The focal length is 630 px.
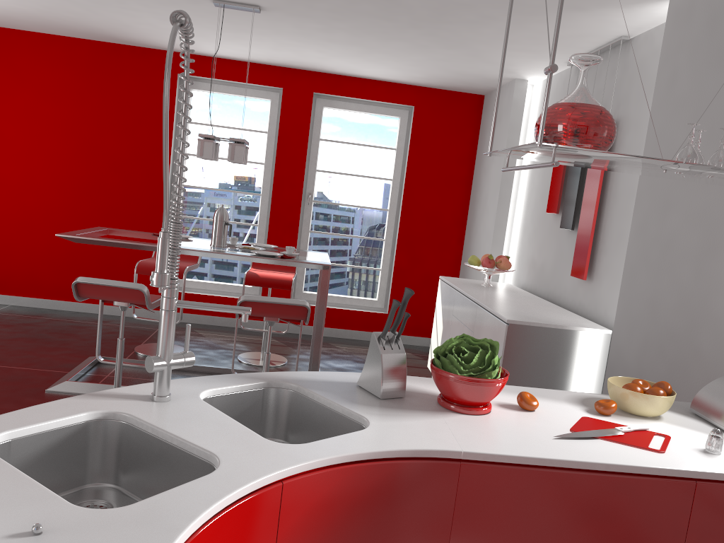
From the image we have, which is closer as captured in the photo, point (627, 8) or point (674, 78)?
point (674, 78)

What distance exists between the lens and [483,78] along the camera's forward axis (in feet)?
18.0

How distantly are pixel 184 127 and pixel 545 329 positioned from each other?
2539mm

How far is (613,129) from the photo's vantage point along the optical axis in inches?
64.8

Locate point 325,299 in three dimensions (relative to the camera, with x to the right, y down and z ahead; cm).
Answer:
(-23, 18, 403)

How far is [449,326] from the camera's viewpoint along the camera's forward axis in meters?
4.73

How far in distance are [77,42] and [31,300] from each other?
8.24 feet

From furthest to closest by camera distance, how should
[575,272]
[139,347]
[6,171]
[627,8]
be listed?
1. [6,171]
2. [139,347]
3. [575,272]
4. [627,8]

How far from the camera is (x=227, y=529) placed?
3.80 ft

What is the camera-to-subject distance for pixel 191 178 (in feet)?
20.5

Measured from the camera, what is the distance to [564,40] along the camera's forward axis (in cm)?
404

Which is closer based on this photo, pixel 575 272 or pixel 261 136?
pixel 575 272

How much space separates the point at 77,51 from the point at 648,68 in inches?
196

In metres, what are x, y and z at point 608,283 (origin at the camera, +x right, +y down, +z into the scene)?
(1.48, 0.07, 3.77)

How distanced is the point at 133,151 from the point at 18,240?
1.40 metres

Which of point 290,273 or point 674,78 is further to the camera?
point 290,273

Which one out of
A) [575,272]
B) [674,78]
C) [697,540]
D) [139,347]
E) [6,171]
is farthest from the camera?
[6,171]

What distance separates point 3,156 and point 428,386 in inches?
218

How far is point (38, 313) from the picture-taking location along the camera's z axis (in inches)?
233

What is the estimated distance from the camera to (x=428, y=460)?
149 centimetres

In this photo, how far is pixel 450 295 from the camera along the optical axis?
481 centimetres

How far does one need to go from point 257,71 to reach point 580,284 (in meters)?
3.71

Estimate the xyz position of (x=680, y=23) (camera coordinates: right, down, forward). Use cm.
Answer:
(149, -116, 293)
